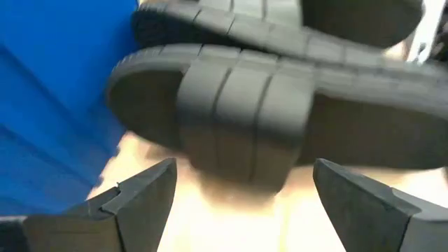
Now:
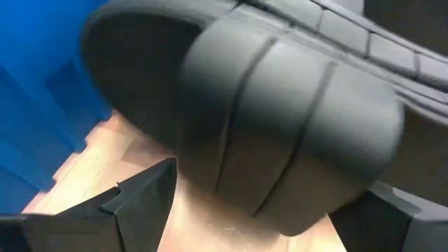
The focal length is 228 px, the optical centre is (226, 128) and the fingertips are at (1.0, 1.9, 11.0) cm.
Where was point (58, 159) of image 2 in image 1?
[99, 163]
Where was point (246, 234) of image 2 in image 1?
[245, 198]
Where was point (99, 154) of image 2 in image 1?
[129, 156]
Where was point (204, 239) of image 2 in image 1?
[212, 209]
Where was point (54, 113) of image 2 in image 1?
[94, 130]
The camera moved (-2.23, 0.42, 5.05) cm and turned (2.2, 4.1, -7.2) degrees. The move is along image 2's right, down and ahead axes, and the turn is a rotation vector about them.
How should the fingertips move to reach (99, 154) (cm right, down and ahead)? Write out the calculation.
Match in image 1: (129, 156)
Lens distortion: small
Without the rotation = (129, 156) rotated by (-2.2, -4.1, 7.2) degrees = (105, 152)
Shift in x = 105 - 99 = 6 px, too small to triangulate
Depth: about 17.0 cm
Right of the camera = (x - centre x) * depth / focal length = (99 - 226) * 17.0 / 228 = -9.5 cm
Down from the camera = (y - centre y) * depth / focal length = (154 - 128) * 17.0 / 228 = 1.9 cm
Offset = (right, down, depth) - fingertips = (-9.5, 1.9, 17.0) - (1.0, 1.9, 11.0) = (-10.5, 0.0, 6.0) cm
Would the fingertips close on that exact spot? no
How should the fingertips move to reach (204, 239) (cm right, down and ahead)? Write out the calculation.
Match in image 1: (212, 209)
Lens distortion: small
Without the rotation = (212, 209) rotated by (-2.2, -4.1, 7.2) degrees = (184, 216)
Shift in y = 216 - 239 = -23 px
Pixels from centre = 216 - 128 = 88 px
Depth = (focal length * move down - pixels from centre * move ahead) / shift = (228 * 0.42 - 88 * 5.05) / (-23) = (95.76 - 444.4) / (-23) = -348.64 / (-23) = 15.2 cm
Right of the camera = (x - centre x) * depth / focal length = (204 - 226) * 15.2 / 228 = -1.5 cm
Down from the camera = (y - centre y) * depth / focal length = (239 - 128) * 15.2 / 228 = 7.4 cm
Offset = (right, down, depth) - fingertips = (-1.5, 7.4, 15.2) - (1.0, 1.9, 11.0) = (-2.5, 5.5, 4.2) cm
Would the fingertips close on that exact spot? no
